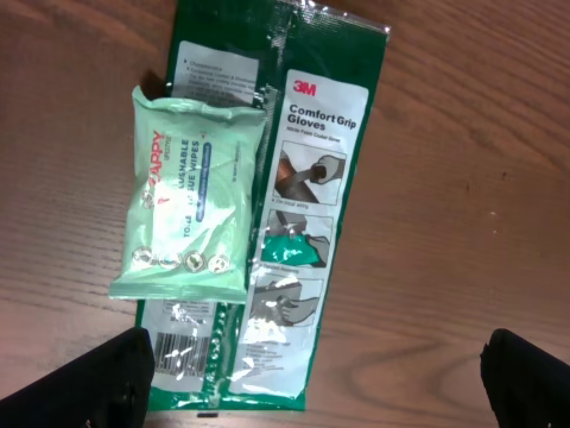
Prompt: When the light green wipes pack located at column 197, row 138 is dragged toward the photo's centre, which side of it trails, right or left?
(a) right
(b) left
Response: b

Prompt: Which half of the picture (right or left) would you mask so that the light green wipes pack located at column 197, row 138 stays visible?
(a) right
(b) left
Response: a

